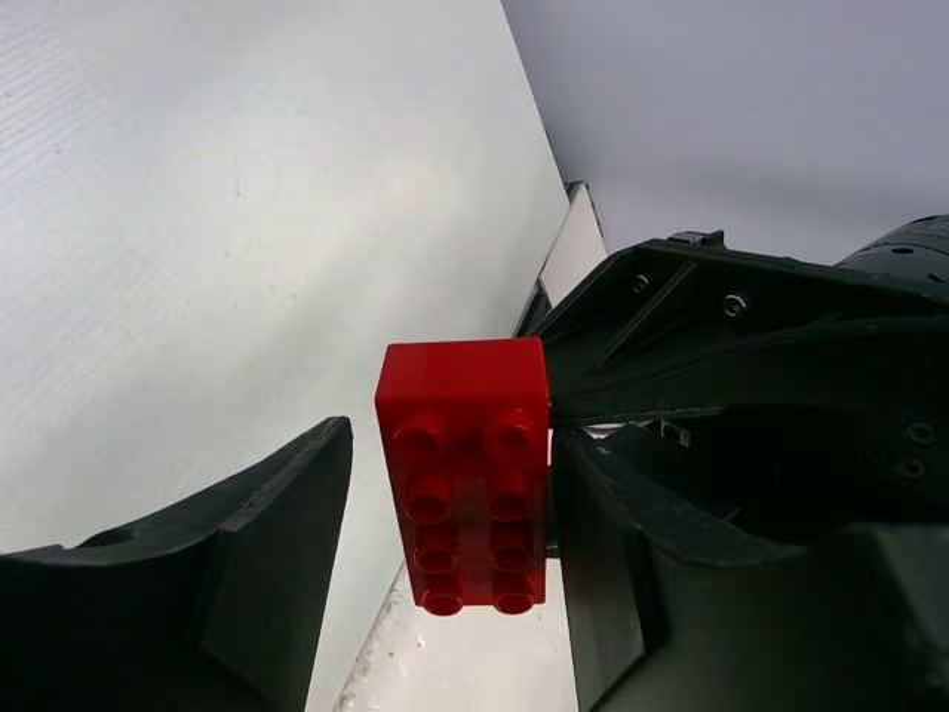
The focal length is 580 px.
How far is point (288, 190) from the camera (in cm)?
35.6
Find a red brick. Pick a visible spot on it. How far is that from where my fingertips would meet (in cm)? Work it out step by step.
Where the fingertips would meet: pixel (446, 431), depth ≈ 14.9 cm
Red brick: pixel (463, 475), depth ≈ 12.1 cm
Ahead = object depth - fingertip depth = 12.1 - 14.9 = -2.8 cm
Right of the fingertips ≈ 0.4 cm
Down from the fingertips ≈ 0.6 cm
Straight-line distance = sqrt(ahead^2 + right^2 + down^2) = sqrt((-2.8)^2 + 0.4^2 + 0.6^2) = 2.9 cm
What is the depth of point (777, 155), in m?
0.626
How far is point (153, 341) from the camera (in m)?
0.287
